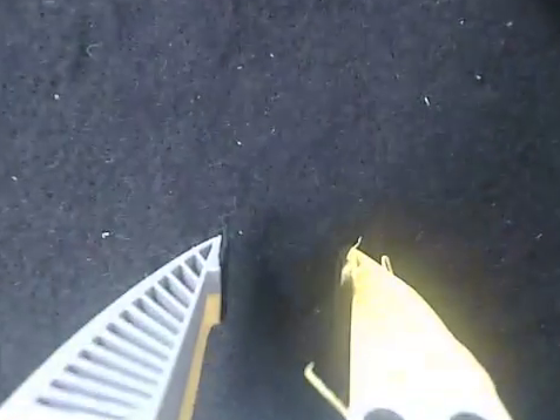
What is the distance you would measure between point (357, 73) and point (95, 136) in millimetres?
74

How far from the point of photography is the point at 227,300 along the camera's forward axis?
0.142 metres

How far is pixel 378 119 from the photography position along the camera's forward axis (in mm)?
141

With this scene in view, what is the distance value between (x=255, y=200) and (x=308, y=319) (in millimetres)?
34

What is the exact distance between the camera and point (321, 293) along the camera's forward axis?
0.462 feet

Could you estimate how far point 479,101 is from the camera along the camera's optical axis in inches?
5.47

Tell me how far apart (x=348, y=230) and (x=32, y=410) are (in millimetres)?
85

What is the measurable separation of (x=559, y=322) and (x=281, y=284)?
2.77 inches

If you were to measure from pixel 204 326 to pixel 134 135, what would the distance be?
2.47 inches

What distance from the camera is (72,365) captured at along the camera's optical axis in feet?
0.296

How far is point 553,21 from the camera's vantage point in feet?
0.451

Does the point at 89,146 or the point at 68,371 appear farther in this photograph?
the point at 89,146

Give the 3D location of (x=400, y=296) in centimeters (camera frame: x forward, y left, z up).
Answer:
(10.7, -2.4, -1.7)

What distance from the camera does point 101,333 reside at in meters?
0.097

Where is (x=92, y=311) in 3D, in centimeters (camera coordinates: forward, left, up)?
(14.5, 5.0, -2.7)

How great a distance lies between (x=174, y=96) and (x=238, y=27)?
0.086 feet

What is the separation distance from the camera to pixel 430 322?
0.326ft

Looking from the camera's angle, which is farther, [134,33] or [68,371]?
[134,33]

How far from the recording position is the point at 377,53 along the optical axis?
14.1 cm

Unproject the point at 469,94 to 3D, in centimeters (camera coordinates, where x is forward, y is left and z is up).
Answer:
(13.9, -5.0, 3.0)
